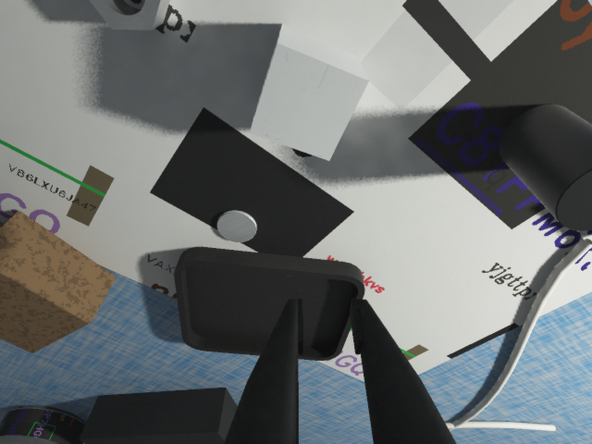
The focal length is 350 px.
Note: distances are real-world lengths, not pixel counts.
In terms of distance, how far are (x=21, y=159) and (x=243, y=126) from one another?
119 mm

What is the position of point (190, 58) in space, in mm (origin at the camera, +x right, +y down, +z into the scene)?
(-45, -70, 148)

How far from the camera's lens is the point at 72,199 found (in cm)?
19.6

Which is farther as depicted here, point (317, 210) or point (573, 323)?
point (573, 323)

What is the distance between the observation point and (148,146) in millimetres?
174

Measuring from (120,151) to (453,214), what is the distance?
0.183m

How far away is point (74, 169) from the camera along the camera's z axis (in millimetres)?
184

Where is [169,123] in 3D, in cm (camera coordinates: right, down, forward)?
(-6.0, -4.7, 16.7)

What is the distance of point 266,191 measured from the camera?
0.190 m

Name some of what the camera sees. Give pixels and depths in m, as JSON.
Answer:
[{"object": "cube", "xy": [308, 93], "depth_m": 0.123}, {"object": "can", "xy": [41, 426], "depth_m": 0.352}, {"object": "coin", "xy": [237, 226], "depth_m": 0.204}, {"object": "cylinder", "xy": [553, 161], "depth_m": 0.136}, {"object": "box", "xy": [44, 285], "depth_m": 0.195}, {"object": "tray", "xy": [260, 299], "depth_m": 0.244}]

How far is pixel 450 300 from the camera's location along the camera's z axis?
247 millimetres

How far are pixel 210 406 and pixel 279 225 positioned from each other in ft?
0.715

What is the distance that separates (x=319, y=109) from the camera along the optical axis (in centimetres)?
12.7

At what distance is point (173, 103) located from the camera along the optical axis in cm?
16.0

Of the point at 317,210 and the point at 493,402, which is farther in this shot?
the point at 493,402

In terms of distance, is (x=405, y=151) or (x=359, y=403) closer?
(x=405, y=151)

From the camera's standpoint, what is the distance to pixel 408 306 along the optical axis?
25.2cm

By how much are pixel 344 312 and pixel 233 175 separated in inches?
5.20
